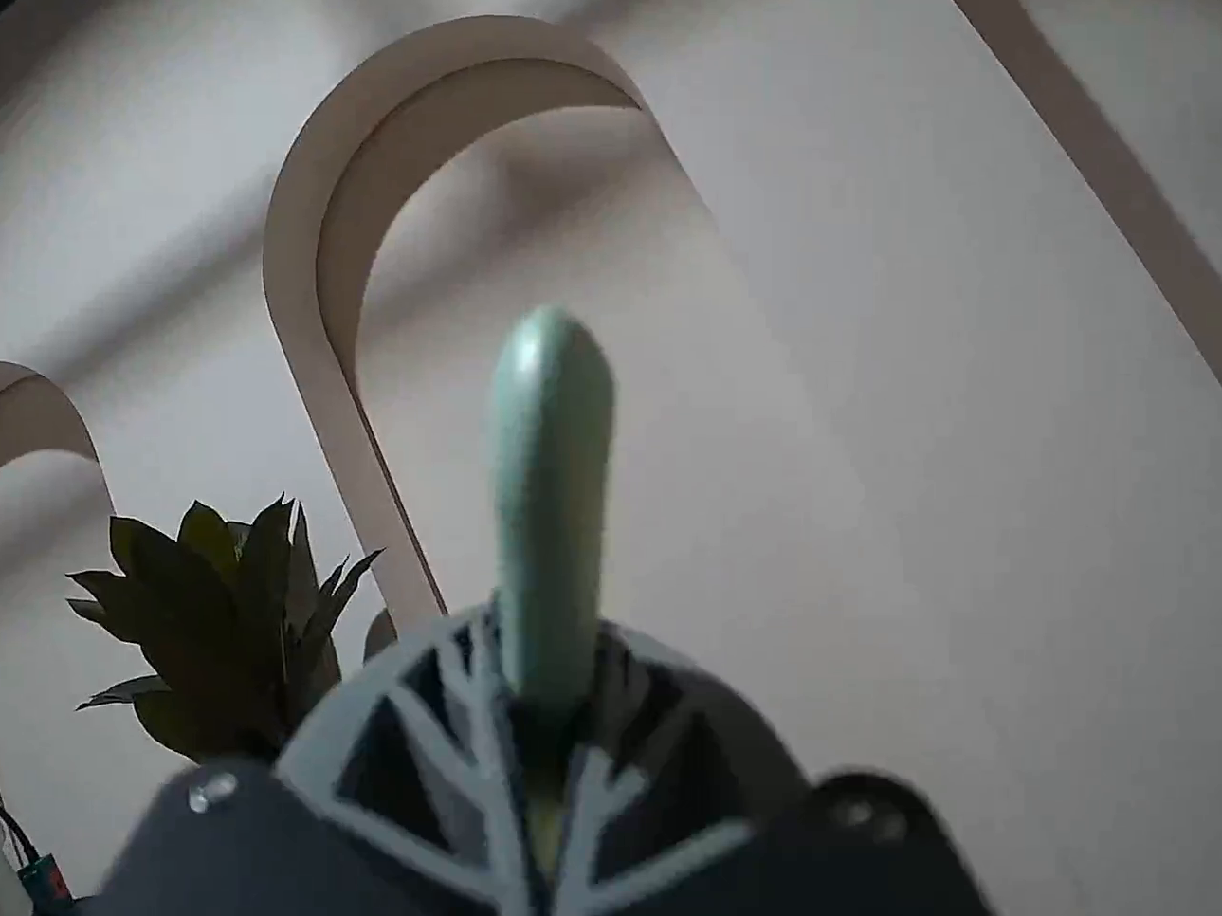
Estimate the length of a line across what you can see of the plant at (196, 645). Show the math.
True span ≈ 37.9 cm
Endpoints: (153, 737), (259, 514)
Span in pixels = √((259 − 153)² + (737 − 514)²) = 247 px
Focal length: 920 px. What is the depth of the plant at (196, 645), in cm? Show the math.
Depth = focal length × true span ÷ span in pixels = 920 × 37.9 ÷ 247 = 141.2 cm
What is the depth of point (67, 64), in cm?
204.5
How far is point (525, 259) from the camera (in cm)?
178.8
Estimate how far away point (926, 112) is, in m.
1.386
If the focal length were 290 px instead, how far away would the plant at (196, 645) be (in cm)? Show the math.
Depth = focal length × true span ÷ span in pixels = 290 × 37.9 ÷ 247 = 44.5 cm
